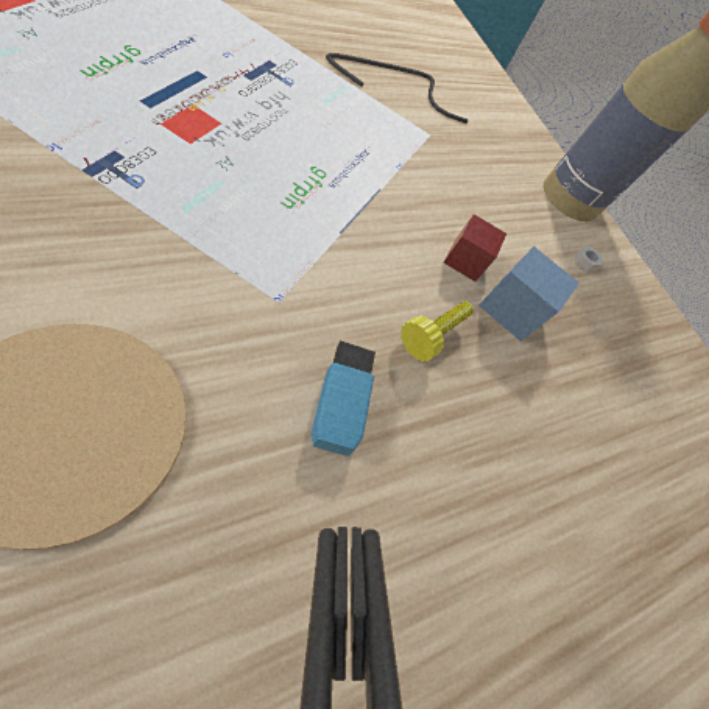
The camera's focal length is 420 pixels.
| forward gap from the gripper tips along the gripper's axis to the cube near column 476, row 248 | 18.9 centimeters |
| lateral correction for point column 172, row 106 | left |
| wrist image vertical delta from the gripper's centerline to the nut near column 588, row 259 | up by 7.0 centimeters |
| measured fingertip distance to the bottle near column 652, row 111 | 32.7 centimeters |
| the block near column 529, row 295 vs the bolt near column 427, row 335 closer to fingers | the bolt |
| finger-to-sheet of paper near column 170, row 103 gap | 30.4 centimeters |
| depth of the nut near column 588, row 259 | 30.4 centimeters |
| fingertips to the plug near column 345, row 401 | 11.3 centimeters |
